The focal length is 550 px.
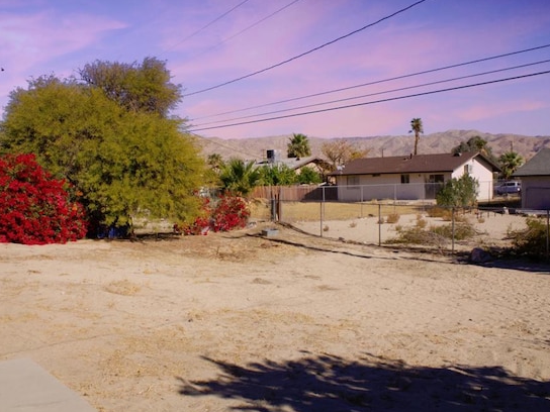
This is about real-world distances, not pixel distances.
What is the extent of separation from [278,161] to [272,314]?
180 feet

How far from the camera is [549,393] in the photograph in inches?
256

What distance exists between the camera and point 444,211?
3549 cm

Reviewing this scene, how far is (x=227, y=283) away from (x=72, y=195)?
10.4 m

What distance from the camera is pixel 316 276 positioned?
15217 mm

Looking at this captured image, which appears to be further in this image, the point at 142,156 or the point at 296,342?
the point at 142,156

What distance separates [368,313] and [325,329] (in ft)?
5.76

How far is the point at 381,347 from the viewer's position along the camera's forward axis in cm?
847

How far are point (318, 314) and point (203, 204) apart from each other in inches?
550

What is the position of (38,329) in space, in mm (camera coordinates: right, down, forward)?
(-3571, 1874, 8205)

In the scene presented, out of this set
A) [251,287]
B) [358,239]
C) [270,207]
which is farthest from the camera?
[270,207]

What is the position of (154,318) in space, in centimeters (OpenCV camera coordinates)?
(-212, 198, 957)

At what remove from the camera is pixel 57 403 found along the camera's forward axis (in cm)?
521

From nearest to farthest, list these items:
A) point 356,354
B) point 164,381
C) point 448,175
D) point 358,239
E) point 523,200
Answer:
point 164,381, point 356,354, point 358,239, point 523,200, point 448,175

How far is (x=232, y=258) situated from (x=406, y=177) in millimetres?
39646

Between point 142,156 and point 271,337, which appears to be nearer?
point 271,337

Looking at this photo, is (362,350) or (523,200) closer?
(362,350)

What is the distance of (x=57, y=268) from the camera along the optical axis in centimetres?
1398

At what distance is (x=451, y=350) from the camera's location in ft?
27.4

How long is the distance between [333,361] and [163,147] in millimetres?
14338

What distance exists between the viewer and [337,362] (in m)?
7.67

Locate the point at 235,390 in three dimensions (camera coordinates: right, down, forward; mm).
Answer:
(-454, 2096, 6233)

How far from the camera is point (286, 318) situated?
1012 centimetres
